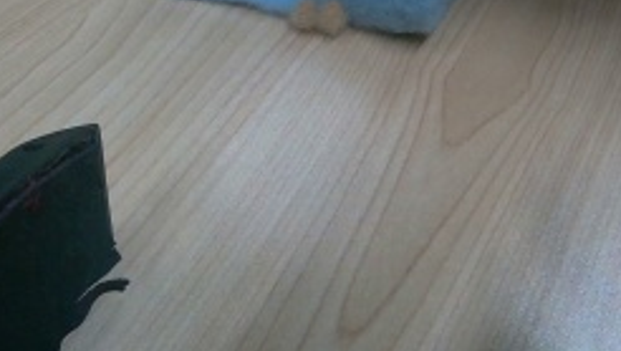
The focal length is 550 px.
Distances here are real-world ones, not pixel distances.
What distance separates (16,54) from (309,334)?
0.441 ft

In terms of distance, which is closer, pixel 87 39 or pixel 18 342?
pixel 18 342

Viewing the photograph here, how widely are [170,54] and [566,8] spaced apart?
13.1 centimetres

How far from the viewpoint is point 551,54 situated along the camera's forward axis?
165 mm

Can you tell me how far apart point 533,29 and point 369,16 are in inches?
2.10

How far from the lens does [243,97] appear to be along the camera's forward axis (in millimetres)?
163

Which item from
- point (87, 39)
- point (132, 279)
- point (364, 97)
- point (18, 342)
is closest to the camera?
point (18, 342)

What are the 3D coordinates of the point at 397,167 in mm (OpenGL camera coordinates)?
(23, 2, -147)

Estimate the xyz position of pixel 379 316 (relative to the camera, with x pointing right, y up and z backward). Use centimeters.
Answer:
(1.6, -3.1, -12.5)

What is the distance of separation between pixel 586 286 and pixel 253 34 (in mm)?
121

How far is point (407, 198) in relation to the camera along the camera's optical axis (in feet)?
0.46

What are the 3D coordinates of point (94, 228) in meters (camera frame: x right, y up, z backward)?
(-0.034, -0.008, -0.087)

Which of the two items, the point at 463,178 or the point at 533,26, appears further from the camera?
the point at 533,26

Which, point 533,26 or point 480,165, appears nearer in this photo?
point 480,165

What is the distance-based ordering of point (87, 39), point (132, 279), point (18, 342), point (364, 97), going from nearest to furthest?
point (18, 342), point (132, 279), point (364, 97), point (87, 39)

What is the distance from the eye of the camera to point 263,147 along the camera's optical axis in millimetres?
153

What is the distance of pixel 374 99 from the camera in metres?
0.16

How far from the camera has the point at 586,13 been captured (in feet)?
0.57

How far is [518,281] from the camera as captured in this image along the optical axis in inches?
5.02

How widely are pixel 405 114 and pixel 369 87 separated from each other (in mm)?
15

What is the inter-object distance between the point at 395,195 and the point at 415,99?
33 millimetres

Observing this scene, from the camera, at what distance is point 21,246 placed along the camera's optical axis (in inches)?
2.73

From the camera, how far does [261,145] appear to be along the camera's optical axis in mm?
153
